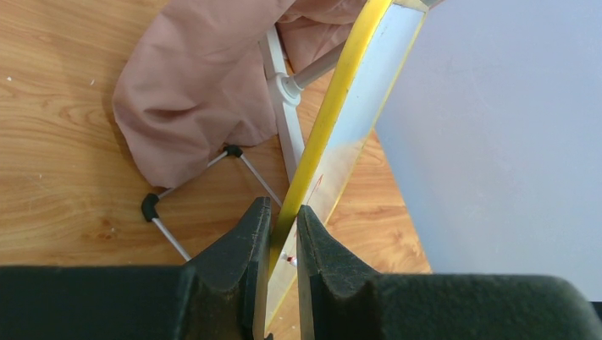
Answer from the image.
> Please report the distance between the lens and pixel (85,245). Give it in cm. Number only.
25.4
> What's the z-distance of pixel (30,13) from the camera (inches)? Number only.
11.3
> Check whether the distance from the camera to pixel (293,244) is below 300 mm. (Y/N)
Y.
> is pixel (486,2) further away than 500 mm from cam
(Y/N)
Y.
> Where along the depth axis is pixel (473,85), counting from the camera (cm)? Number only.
83.2
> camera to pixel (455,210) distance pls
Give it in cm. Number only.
84.9
